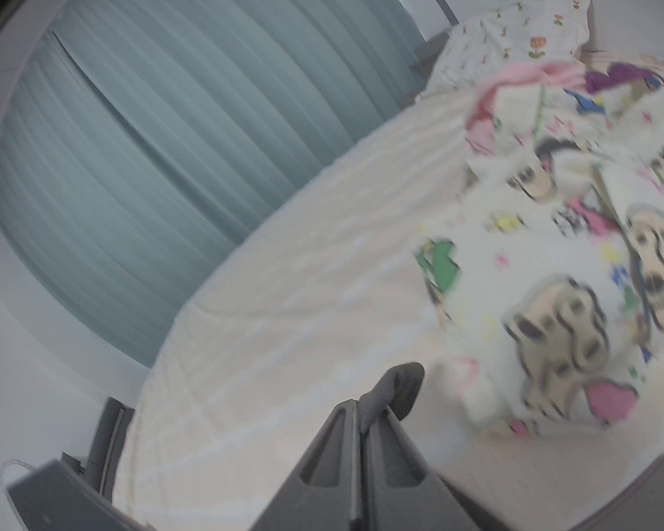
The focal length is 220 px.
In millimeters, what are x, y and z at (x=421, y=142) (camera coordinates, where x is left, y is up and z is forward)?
(-181, 262, 410)

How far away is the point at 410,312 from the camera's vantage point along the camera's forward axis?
160 millimetres

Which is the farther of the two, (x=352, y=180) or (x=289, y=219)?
(x=289, y=219)

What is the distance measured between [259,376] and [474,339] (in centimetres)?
23.1

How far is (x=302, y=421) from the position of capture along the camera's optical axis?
154 millimetres

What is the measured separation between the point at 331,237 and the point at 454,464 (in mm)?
324

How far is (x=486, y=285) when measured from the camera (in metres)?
0.090

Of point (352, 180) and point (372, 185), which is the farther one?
point (352, 180)

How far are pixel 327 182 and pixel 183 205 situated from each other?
3.215ft

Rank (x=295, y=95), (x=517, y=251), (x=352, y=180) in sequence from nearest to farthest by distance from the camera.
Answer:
1. (x=517, y=251)
2. (x=352, y=180)
3. (x=295, y=95)

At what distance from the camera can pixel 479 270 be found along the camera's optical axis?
97mm

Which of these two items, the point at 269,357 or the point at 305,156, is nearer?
the point at 269,357

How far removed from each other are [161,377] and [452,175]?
3.031 ft

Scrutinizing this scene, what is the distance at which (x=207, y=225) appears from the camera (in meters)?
1.229

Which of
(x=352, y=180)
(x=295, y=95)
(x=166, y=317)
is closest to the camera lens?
(x=352, y=180)

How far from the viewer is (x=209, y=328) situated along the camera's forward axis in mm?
494

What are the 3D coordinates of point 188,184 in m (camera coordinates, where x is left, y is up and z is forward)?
(0.818, 0.470, 1.124)

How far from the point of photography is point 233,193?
1197 millimetres

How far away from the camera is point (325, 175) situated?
0.794 metres

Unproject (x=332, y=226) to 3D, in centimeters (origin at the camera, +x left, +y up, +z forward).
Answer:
(0.0, 6.8, 38.6)

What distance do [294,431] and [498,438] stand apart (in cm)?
14.9

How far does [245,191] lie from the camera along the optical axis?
47.37 inches

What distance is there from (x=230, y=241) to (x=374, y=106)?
113.1 cm
